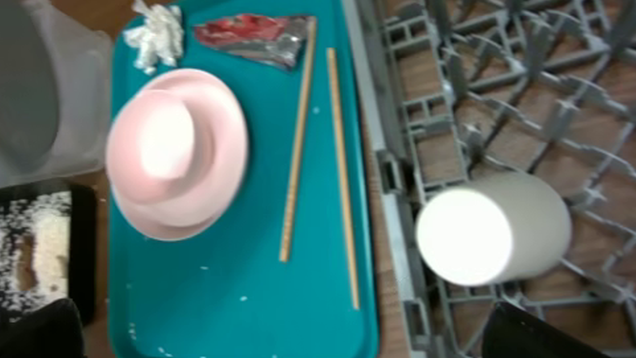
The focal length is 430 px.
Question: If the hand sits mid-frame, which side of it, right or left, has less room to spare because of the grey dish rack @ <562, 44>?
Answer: Right

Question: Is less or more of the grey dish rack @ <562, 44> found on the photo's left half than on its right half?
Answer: Less

